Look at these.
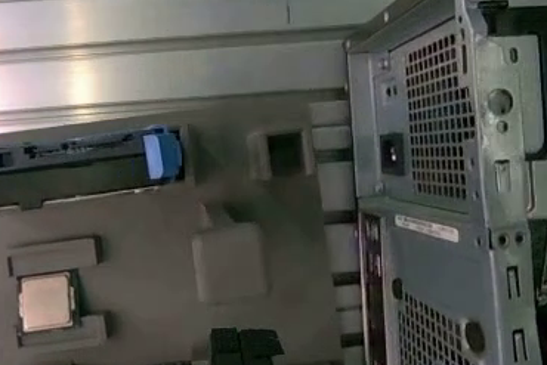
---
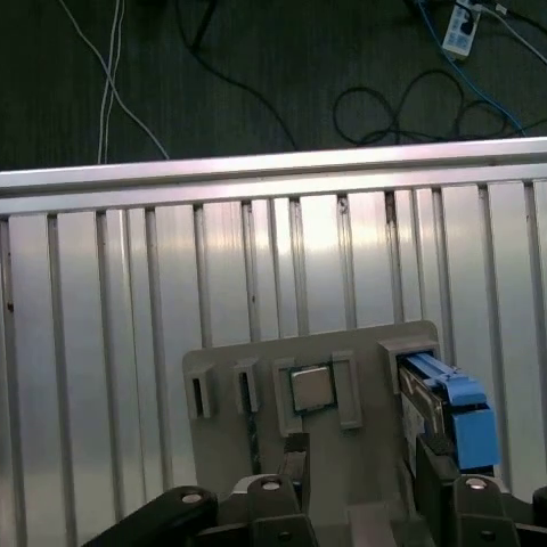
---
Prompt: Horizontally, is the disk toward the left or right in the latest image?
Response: right

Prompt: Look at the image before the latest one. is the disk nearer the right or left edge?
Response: left

